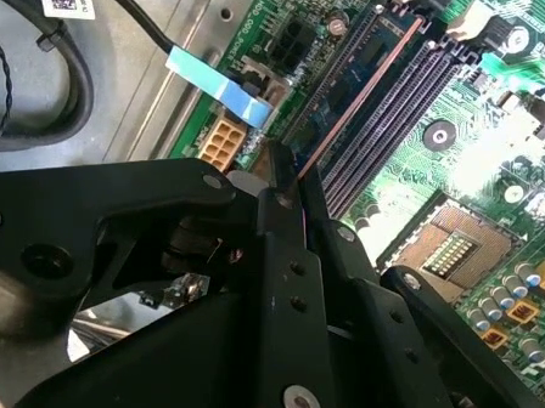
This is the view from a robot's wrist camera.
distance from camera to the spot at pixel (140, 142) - 185 mm
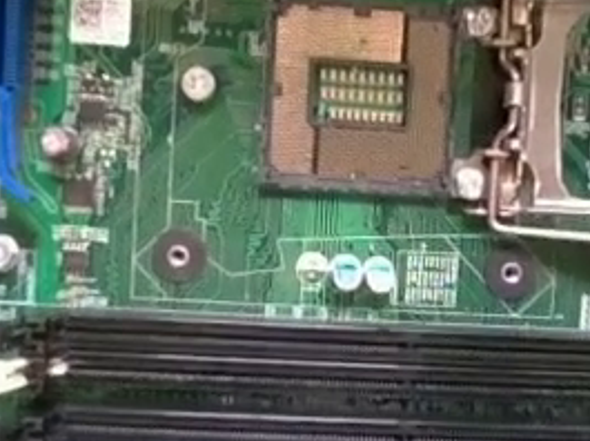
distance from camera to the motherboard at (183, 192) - 196 mm
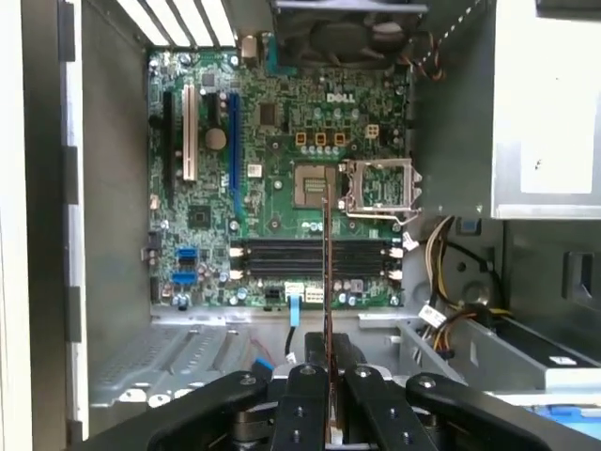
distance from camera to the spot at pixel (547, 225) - 299 mm
